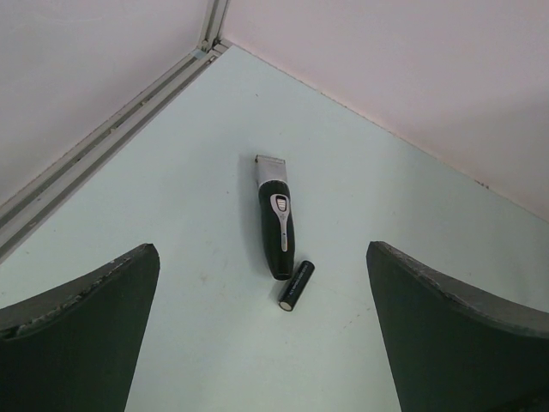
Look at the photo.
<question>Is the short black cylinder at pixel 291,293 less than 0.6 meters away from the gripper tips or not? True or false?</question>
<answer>true</answer>
